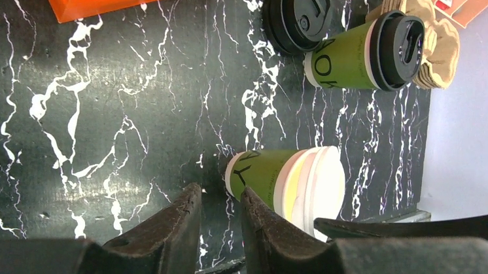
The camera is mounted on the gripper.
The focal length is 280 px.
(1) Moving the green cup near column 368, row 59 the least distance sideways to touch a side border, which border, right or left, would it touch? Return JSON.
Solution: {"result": "right"}
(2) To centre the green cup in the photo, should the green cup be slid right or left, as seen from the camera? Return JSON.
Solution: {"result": "left"}
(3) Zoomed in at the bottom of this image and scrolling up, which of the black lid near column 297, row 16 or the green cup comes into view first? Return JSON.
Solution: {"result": "the green cup"}
